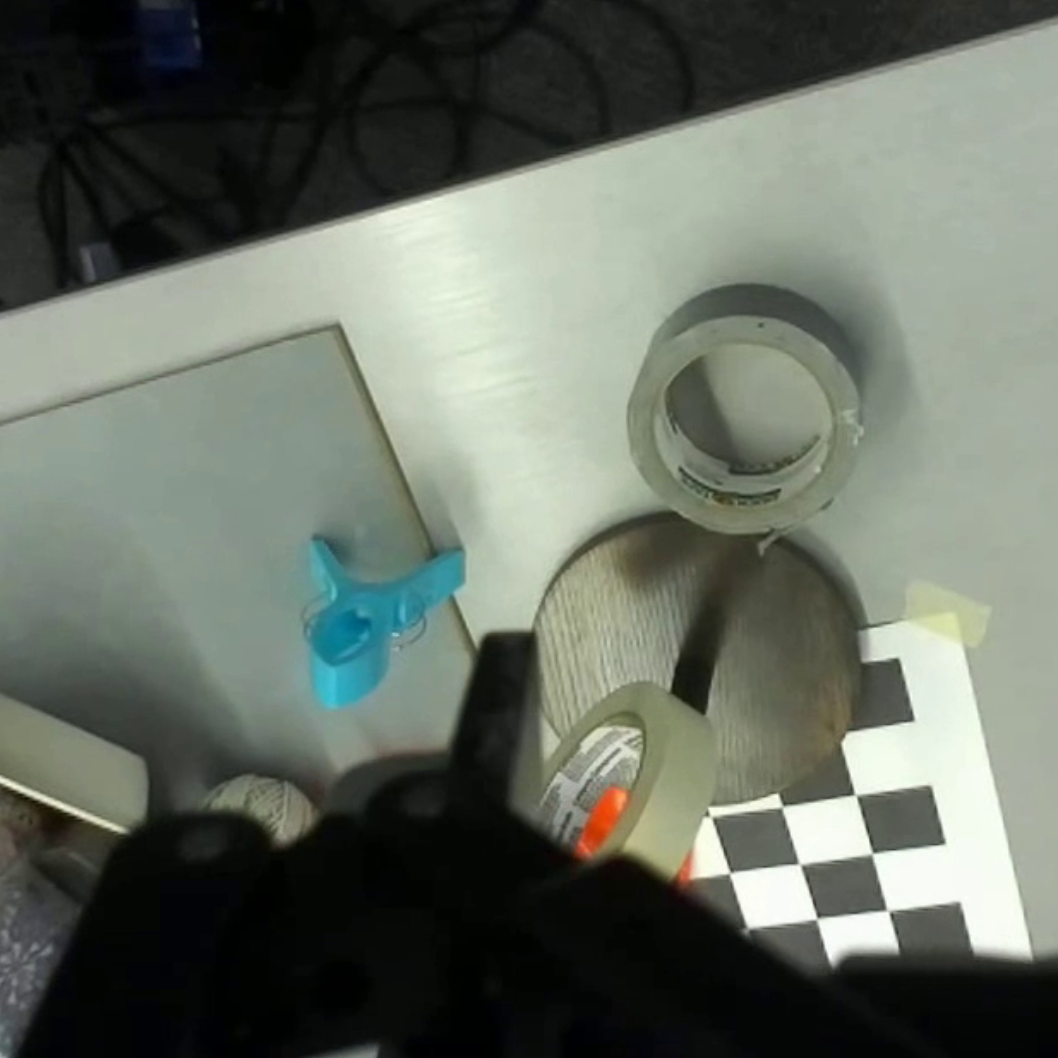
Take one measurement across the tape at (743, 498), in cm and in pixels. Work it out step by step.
True size ≈ 10.1 cm
Opposite edges: (628, 409), (861, 409)
Apparent size = 861 - 628 = 233 px
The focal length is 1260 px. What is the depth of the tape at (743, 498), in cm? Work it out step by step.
Depth = focal length * true size / apparent size = 1260 * 10.1 / 233 = 54.6 cm
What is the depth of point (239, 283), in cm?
61.2
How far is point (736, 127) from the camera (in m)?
0.542
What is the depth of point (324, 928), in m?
0.112
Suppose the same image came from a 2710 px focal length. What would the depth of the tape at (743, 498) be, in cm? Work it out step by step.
Depth = focal length * true size / apparent size = 2710 * 10.1 / 233 = 117.5 cm
